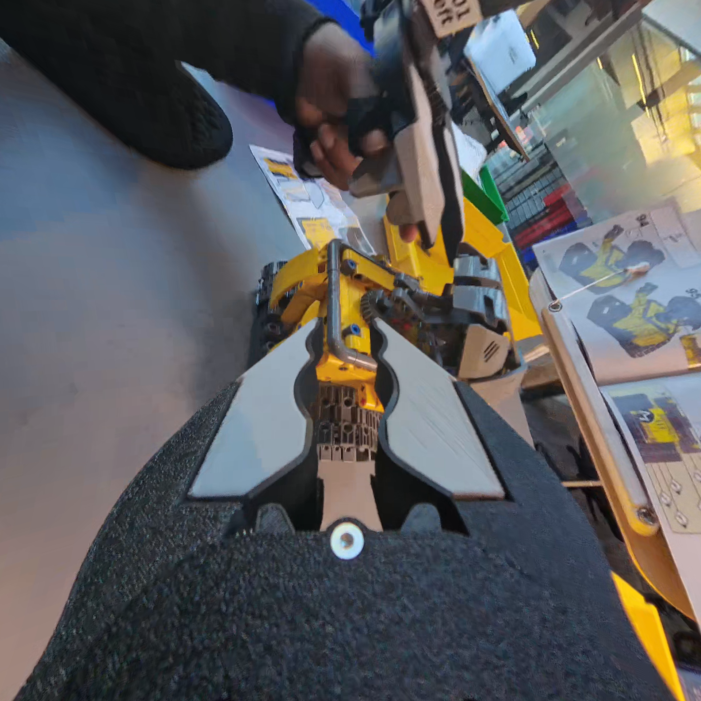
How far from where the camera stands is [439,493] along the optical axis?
6.4 cm

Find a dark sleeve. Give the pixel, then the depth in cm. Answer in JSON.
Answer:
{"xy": [114, 76], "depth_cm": 23.6}

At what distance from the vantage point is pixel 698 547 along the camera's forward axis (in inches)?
8.07

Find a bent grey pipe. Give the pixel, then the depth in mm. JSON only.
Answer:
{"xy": [333, 303], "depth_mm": 156}

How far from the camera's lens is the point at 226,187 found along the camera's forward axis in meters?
0.299

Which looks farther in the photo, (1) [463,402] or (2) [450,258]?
(2) [450,258]

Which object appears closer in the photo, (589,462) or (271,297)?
(271,297)

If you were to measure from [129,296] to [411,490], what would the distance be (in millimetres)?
225

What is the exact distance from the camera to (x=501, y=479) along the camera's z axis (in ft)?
0.216

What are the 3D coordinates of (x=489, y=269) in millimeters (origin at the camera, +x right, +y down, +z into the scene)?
(87, -51, 186)

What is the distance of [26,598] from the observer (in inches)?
5.09

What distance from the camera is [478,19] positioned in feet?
0.629

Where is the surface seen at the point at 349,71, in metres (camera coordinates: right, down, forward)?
(-0.001, -0.184, 0.194)

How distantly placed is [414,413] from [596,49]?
7287 mm

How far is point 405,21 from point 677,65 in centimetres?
651.2

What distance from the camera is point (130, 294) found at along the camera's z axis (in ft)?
0.668

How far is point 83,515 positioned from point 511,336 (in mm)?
252

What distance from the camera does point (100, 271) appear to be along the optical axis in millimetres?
197
